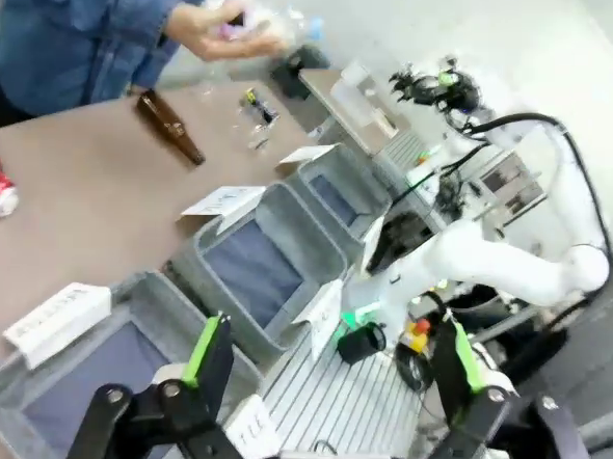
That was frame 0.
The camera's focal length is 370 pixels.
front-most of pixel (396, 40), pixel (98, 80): pixel (98, 80)
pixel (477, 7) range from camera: 98.4 inches
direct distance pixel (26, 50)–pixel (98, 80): 6.6 inches
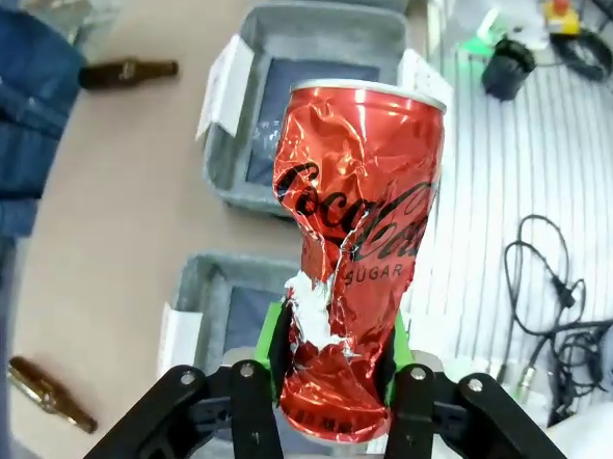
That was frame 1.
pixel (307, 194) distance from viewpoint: 4.4 inches
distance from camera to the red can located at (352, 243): 4.4 inches
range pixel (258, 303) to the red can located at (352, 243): 15.7 inches
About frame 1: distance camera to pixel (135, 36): 23.1 inches
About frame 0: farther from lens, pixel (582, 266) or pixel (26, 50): pixel (582, 266)
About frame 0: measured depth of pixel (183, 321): 18.0 inches
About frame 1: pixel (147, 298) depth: 20.1 inches
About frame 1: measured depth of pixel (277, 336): 5.1 inches
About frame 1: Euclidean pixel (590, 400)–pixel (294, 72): 26.3 inches
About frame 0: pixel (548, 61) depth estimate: 95.2 inches
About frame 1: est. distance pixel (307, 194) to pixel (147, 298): 18.7 inches
